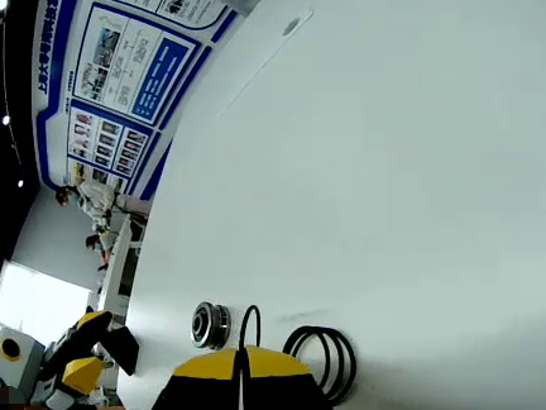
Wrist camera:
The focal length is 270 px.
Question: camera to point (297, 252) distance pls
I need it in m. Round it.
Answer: 0.17

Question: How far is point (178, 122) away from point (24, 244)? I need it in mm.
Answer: 3182

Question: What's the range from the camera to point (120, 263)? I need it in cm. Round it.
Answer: 174

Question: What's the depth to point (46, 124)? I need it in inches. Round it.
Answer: 88

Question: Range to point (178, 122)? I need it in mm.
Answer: 2577

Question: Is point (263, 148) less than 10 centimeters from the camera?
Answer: no

